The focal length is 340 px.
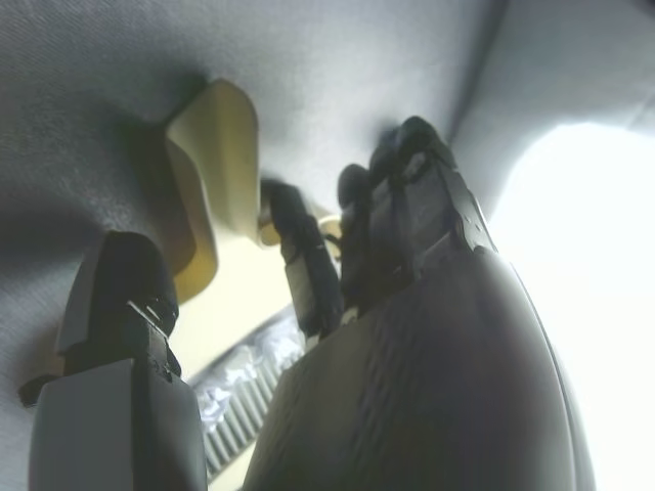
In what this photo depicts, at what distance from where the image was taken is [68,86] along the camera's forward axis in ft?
0.31

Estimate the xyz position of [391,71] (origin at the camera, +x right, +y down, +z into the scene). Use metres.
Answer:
(0.025, -0.118, 0.209)

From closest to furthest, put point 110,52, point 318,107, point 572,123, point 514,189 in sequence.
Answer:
point 110,52, point 318,107, point 572,123, point 514,189

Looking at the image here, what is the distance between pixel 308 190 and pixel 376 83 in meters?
0.08

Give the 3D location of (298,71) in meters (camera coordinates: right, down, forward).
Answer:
(-0.024, -0.088, 0.155)

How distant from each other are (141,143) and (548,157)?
0.32m

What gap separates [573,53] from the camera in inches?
10.23

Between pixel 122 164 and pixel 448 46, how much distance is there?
234 millimetres

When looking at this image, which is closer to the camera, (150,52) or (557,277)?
(150,52)

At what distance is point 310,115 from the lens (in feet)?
0.58

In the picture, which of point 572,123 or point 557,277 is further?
point 557,277

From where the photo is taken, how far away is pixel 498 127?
32.8cm

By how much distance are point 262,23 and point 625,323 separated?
0.43 meters

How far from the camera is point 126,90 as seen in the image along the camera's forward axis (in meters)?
0.11

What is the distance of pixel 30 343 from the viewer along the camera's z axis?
0.425 feet

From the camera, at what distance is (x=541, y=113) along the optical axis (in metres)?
0.29

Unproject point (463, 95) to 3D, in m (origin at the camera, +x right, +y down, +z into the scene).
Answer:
(0.105, -0.155, 0.315)

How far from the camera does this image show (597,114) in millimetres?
266

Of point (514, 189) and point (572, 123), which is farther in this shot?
point (514, 189)

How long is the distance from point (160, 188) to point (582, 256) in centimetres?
37.8

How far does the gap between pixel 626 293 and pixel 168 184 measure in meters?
0.41

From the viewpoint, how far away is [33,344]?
0.429ft

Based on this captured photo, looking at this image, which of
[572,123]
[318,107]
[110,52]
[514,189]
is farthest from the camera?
[514,189]
